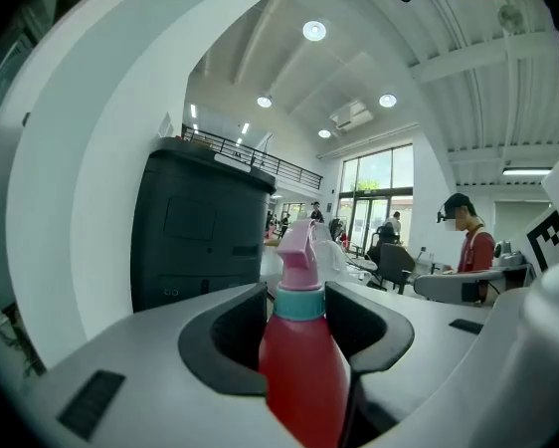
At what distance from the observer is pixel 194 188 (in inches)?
18.00

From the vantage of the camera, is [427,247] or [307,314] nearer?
[307,314]

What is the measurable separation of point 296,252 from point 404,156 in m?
6.388

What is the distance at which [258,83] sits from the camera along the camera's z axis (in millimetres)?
4200

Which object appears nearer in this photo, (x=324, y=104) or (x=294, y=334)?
(x=294, y=334)

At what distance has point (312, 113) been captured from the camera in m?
5.118

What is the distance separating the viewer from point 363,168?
18.296 feet

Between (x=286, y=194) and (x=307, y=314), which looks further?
(x=286, y=194)

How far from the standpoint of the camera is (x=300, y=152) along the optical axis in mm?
6491

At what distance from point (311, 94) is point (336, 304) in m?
6.225

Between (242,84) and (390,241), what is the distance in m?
6.806

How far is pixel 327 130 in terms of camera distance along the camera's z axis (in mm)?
5363

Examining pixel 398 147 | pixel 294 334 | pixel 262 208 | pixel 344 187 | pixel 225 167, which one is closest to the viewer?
pixel 294 334

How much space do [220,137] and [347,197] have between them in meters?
5.847

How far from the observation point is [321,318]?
9.8 cm

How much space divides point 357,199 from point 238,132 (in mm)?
5645

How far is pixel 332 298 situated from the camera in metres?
0.096

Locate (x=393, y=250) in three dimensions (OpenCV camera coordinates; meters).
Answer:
(1.252, 0.315, 1.395)

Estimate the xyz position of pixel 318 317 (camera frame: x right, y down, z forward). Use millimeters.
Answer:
(27, 67, 97)

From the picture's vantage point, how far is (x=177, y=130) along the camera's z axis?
2225 millimetres

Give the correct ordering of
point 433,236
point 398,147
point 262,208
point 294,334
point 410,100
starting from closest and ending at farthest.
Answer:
1. point 294,334
2. point 262,208
3. point 410,100
4. point 433,236
5. point 398,147

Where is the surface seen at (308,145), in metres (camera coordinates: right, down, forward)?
(1.361, -3.748, 6.547)

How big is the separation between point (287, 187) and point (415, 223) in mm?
5084
